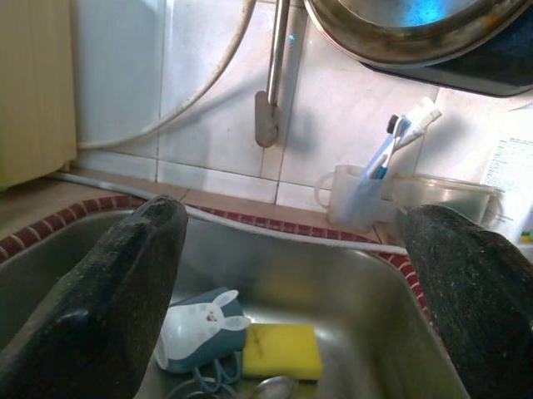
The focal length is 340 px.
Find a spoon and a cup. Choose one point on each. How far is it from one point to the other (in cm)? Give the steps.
Spoon: pixel (268, 386), depth ~ 38.3 cm
Cup: pixel (199, 329), depth ~ 36.8 cm
Gap across the image ~ 10.4 cm
Depth gap = 38.3 - 36.8 = 1.5 cm
Distance = sqrt(gap across the image**2 + depth gap**2) = sqrt(10.4**2 + 1.5**2) = 10.5 cm
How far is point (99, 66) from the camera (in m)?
0.47
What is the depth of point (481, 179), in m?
0.43
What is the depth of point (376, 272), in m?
0.41
